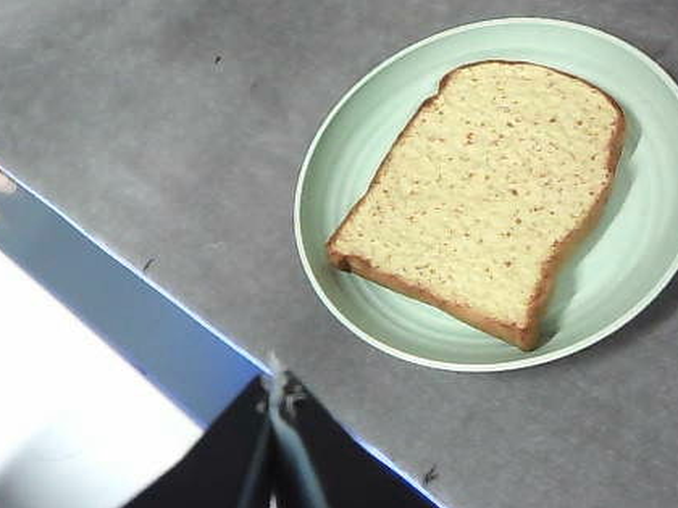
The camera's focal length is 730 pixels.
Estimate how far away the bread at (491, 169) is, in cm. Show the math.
Real span: about 14.0 cm
Edges: (428, 302), (541, 66)
Span in pixels = sqrt((541 - 428)^2 + (302 - 66)^2) = 262 px
Depth = focal length * real span / span in pixels = 730 * 14.0 / 262 = 39.0 cm
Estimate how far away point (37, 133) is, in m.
0.56
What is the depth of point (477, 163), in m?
0.37
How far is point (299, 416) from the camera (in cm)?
11.0
